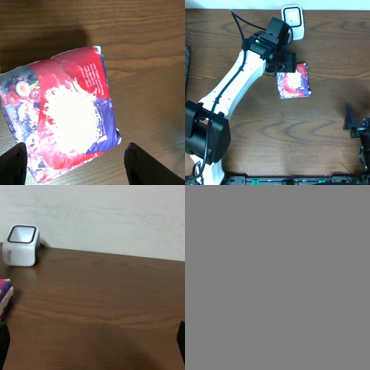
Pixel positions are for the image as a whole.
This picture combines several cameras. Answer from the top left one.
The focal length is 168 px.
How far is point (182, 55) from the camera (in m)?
0.309
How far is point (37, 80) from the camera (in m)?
0.165
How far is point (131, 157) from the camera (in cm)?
8.3
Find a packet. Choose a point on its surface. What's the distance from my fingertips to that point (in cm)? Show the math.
Where the fingertips would meet: pixel (73, 151), depth ~ 9.5 cm
Packet: pixel (59, 108), depth ~ 17.4 cm
Ahead = object depth - fingertip depth = 17.4 - 9.5 = 7.9 cm
Right of the fingertips ~ -1.5 cm
Down from the fingertips ~ -1.7 cm
Distance = sqrt(ahead**2 + right**2 + down**2) = sqrt(7.9**2 + (-1.5)**2 + (-1.7)**2) = 8.2 cm
